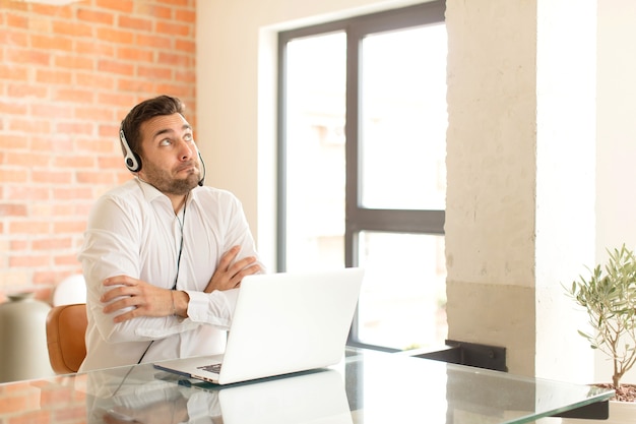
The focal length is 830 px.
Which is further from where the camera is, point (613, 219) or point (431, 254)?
point (431, 254)

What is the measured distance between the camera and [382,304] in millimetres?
4711

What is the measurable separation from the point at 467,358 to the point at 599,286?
22.6 inches

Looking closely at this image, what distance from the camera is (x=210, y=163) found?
4805mm

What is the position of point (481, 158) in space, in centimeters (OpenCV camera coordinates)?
(55, -18, 281)

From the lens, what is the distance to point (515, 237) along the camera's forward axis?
2707 millimetres

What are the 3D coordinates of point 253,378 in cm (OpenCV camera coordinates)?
(-14, 36, 177)

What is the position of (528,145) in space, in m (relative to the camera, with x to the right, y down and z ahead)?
(0.68, -0.21, 2.66)

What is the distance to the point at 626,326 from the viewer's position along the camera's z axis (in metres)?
2.46

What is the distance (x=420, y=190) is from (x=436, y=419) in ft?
10.1

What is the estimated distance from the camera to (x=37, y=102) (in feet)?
13.7

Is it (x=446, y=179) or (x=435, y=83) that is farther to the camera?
(x=435, y=83)

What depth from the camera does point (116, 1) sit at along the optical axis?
14.7ft

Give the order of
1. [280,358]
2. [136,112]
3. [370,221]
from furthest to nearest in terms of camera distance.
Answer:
[370,221] → [136,112] → [280,358]

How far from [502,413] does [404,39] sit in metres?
3.00

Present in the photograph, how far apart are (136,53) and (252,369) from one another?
10.5ft

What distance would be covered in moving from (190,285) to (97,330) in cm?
33

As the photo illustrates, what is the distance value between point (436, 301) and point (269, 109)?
1486 millimetres

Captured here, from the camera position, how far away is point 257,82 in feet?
14.8

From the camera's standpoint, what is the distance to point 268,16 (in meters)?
4.46

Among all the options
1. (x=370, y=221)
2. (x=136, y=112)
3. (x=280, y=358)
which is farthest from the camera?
(x=370, y=221)

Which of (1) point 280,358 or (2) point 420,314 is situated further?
(2) point 420,314

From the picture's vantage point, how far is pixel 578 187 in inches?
112
